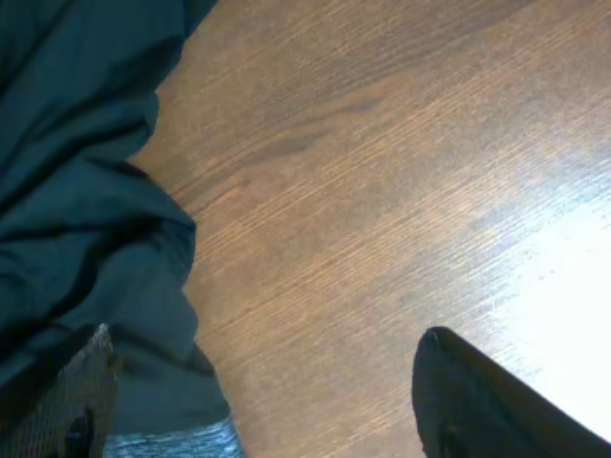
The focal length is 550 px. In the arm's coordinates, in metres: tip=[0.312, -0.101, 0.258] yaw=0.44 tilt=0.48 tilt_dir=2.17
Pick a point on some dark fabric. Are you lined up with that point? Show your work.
Dark fabric: pixel (0, 239)
Spot straight below the gripper: (299, 224)
Offset right in the picture ≈ -0.199 m
Offset up in the picture ≈ -0.011 m
Picture right, in the arm's axes = (cos(yaw), sin(yaw)) = (cos(0.44), sin(0.44)) = (0.905, 0.426)
Picture up, in the arm's axes = (-sin(yaw), cos(yaw)) = (-0.426, 0.905)
Move = offset right * picture right + offset up * picture up = -0.199 * (0.905, 0.426) + (-0.011) * (-0.426, 0.905) = (-0.175, -0.095) m
New position = tip + move = (0.312, -0.101) + (-0.175, -0.095) = (0.137, -0.196) m
Distance to move = sqrt((-0.175)^2 + (-0.095)^2) = 0.199 m
Lined up (within 0.02 m)? 0.199 >= 0.02, so no
